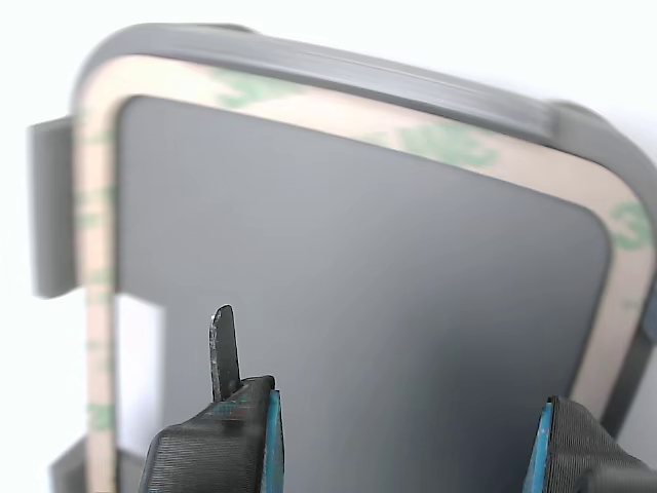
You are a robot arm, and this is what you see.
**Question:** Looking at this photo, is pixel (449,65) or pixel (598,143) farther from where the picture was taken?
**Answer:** Pixel (449,65) is more distant.

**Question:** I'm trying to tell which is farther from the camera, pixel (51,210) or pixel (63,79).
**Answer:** Pixel (63,79) is more distant.

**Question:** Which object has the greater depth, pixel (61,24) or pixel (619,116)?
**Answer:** Pixel (61,24) is deeper.

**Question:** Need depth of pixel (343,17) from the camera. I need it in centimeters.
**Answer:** It's about 20.8 cm away.

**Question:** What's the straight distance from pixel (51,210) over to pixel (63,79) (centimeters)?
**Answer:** That's roughly 7.5 cm.

